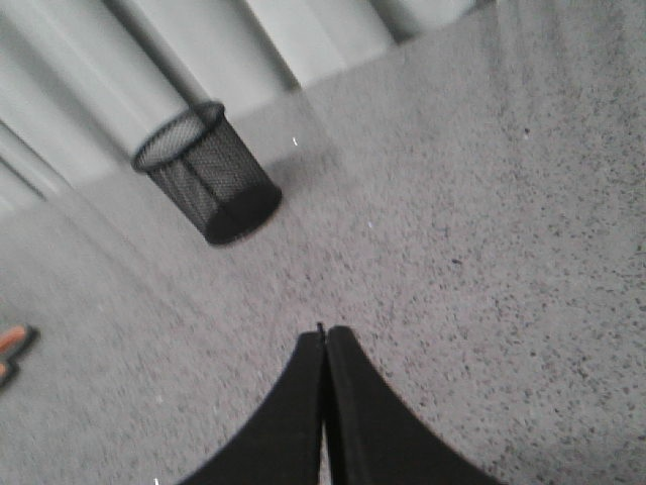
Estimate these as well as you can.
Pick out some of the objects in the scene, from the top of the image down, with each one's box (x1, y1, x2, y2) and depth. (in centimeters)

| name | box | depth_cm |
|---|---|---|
| black mesh pen holder | [132, 102, 282, 245] | 38.5 |
| orange and black object | [0, 325, 39, 389] | 49.0 |

